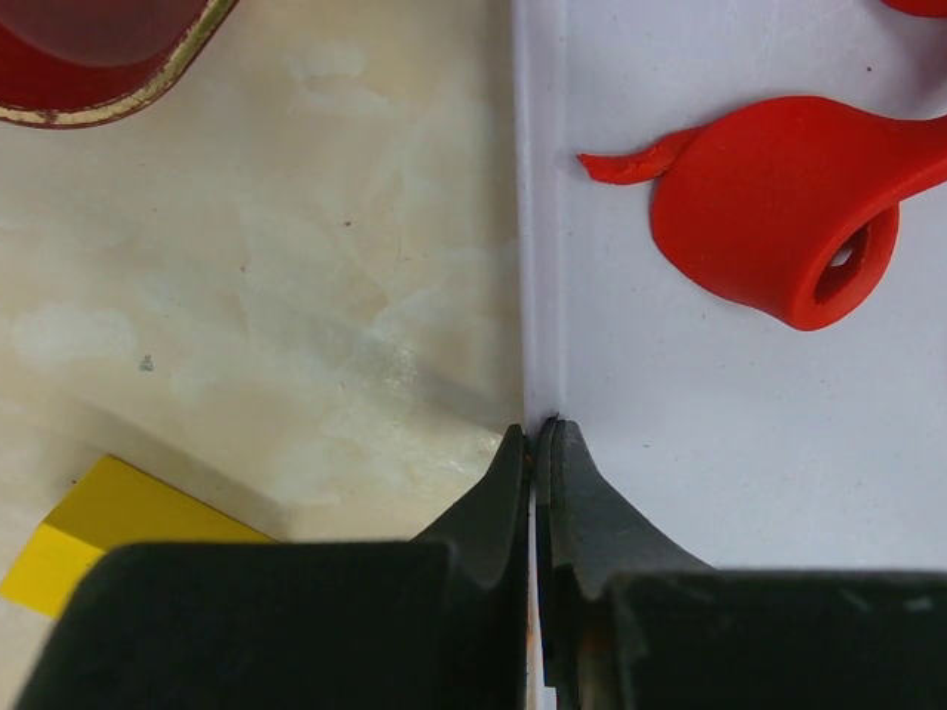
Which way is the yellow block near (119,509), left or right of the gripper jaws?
Left.

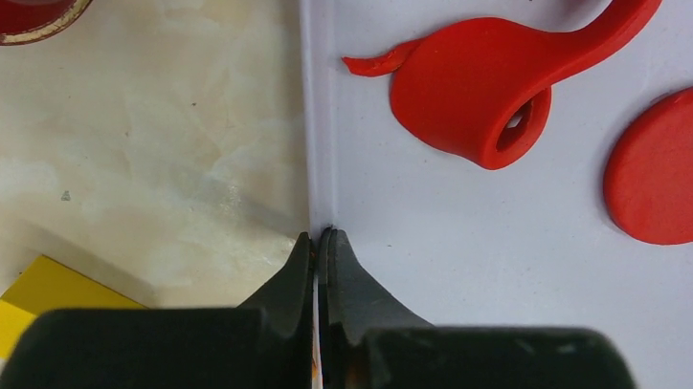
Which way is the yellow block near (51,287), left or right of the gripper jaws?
Left.

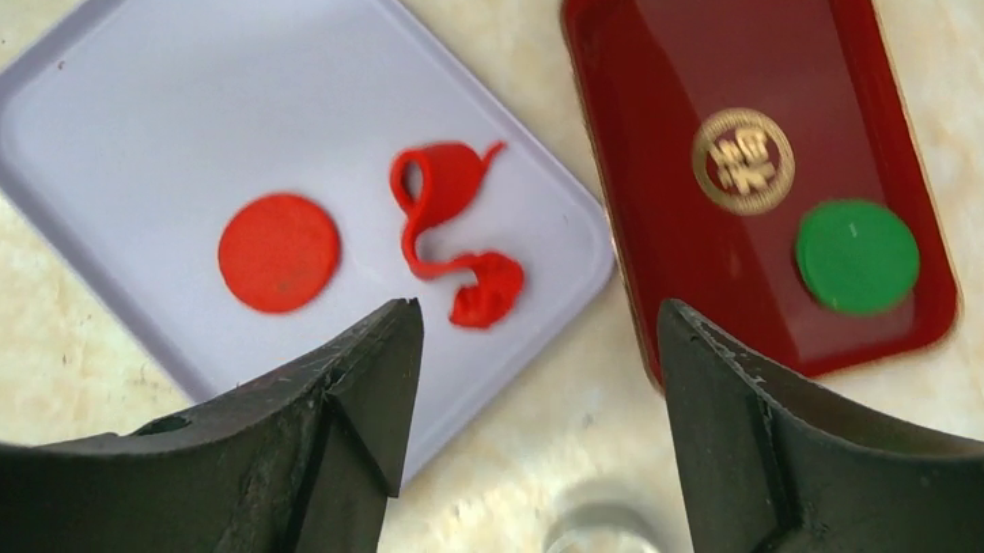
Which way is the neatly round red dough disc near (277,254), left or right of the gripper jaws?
Left.

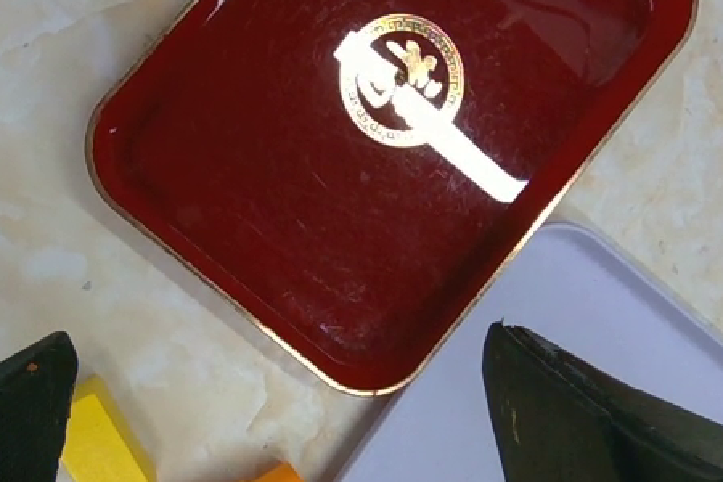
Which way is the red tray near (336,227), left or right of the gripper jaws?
Right.

